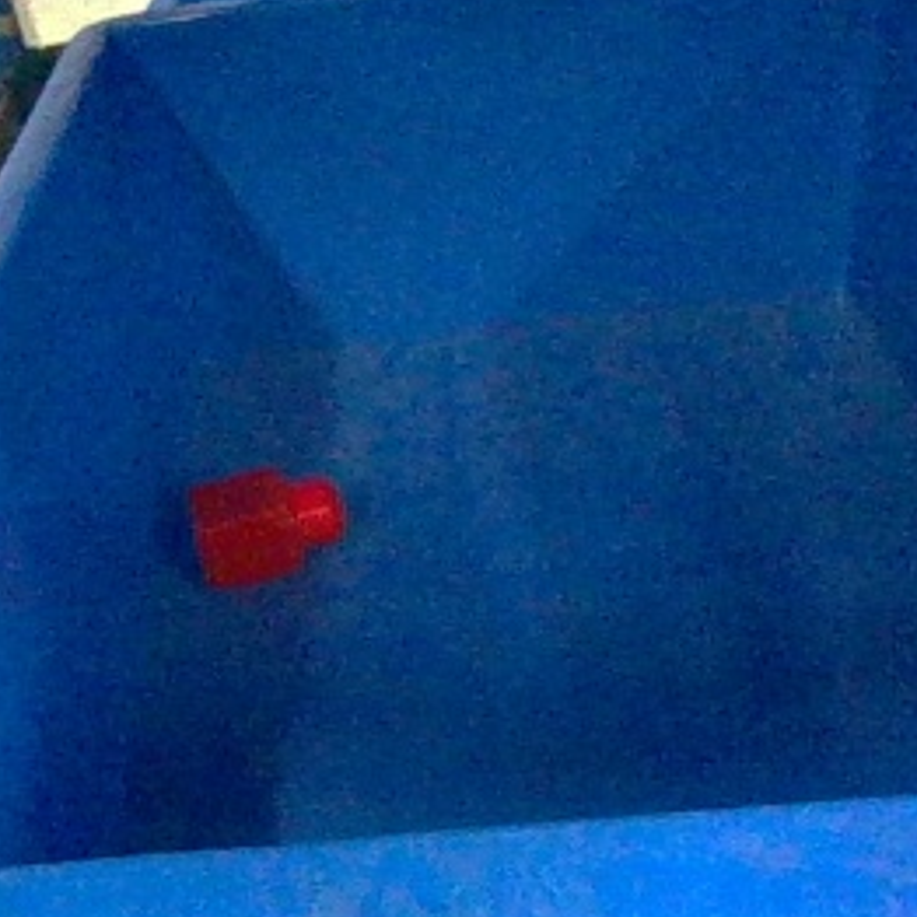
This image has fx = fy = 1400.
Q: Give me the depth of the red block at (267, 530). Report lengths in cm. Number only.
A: 54.9
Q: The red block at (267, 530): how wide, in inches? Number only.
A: 2.4
